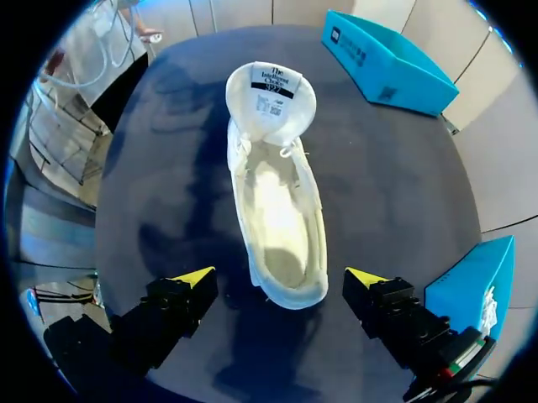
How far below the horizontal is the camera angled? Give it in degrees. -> 74°
